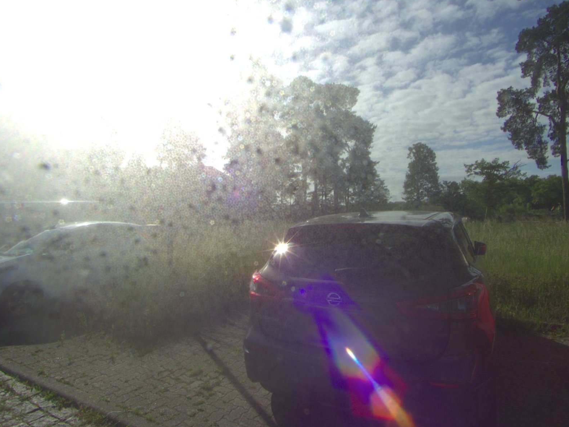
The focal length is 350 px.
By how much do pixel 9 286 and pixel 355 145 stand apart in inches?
1899

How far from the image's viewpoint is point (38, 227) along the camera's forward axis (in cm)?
694

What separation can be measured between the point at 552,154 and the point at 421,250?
45242 mm

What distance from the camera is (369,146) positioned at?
158ft

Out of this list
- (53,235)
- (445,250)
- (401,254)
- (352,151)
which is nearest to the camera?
(445,250)

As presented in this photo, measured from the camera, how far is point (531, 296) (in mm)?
5582

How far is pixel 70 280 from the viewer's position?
619 cm

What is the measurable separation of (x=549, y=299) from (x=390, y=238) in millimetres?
4580

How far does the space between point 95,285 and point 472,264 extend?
21.5ft

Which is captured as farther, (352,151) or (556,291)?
(352,151)

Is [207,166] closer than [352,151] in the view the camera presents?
No

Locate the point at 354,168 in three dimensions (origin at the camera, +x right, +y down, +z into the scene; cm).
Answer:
(921, -569, 4760)

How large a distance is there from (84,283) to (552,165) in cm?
4516

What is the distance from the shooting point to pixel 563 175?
117 ft

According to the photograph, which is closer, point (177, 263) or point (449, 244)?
point (449, 244)

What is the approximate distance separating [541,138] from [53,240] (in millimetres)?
45783

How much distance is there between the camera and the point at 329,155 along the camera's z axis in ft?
154

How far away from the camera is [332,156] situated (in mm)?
52413

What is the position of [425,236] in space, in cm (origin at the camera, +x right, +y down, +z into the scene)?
(95, 15, 245)

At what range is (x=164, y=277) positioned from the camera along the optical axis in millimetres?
5672

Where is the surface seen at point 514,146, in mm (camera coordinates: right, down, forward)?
(24640, -6890, 39829)

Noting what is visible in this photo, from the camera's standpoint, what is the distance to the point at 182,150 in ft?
218

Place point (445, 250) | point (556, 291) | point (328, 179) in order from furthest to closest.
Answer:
point (328, 179) > point (556, 291) > point (445, 250)
